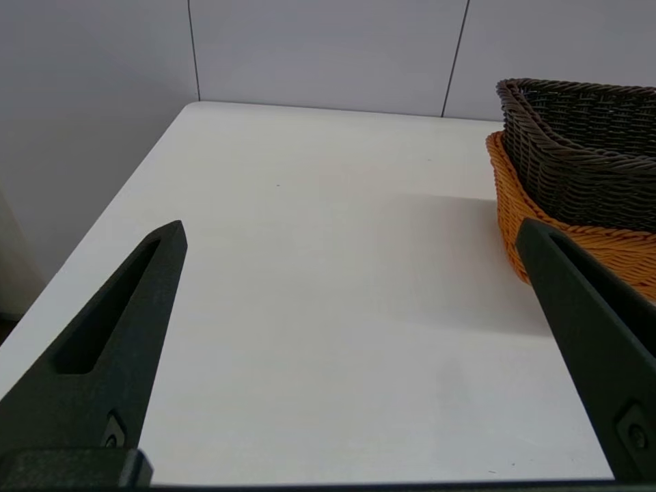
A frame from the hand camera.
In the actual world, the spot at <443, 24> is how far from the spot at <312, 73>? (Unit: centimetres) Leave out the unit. 20.2
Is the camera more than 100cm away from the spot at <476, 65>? no
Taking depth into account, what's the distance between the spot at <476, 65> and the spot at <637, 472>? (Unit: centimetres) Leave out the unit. 69.3
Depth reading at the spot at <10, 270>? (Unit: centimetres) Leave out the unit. 106.6
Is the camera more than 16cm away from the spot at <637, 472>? no
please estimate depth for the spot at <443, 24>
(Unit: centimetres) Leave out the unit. 63.5
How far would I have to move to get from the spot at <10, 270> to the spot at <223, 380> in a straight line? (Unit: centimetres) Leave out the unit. 103.1
